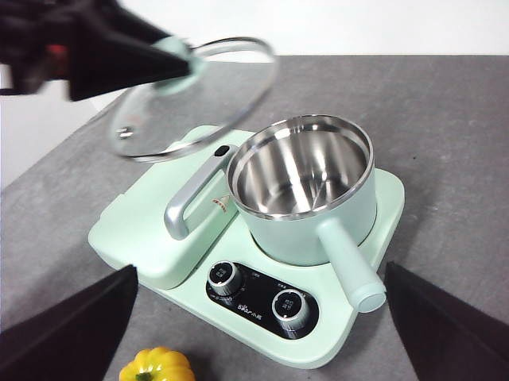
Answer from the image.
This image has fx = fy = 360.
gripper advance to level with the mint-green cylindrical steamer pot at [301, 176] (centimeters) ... 31
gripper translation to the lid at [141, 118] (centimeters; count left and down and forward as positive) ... [11, -1, 22]
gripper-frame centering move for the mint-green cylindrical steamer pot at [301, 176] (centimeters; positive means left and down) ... [-5, 7]
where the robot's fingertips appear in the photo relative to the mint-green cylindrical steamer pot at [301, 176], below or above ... below
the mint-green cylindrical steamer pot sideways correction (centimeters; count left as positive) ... -5
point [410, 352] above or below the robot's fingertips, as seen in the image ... below
